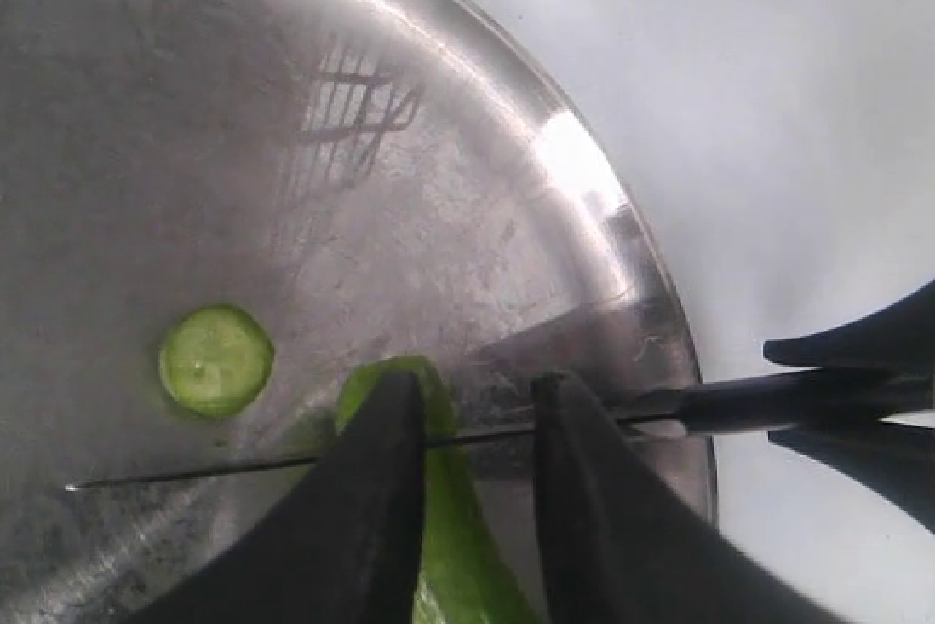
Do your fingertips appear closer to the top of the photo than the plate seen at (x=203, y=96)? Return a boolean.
false

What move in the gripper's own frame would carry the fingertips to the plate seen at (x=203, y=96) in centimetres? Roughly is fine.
6 cm left, 3 cm up, 9 cm forward

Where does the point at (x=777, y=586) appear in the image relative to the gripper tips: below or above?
below

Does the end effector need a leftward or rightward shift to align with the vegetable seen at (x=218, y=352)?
left

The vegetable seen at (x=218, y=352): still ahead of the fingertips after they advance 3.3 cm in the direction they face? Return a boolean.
true

